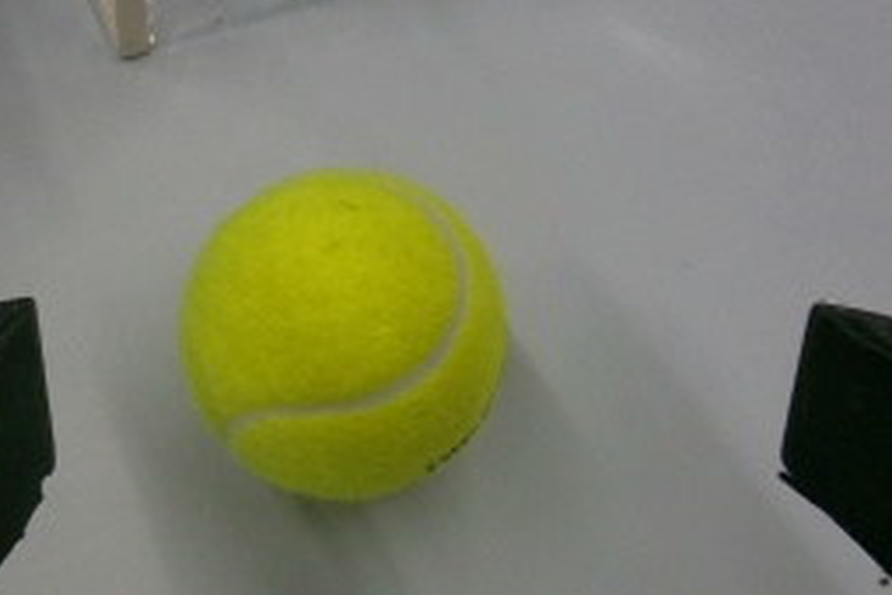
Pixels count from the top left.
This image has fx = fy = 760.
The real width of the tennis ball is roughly 6.1 centimetres.
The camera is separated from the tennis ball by 12.6 centimetres.
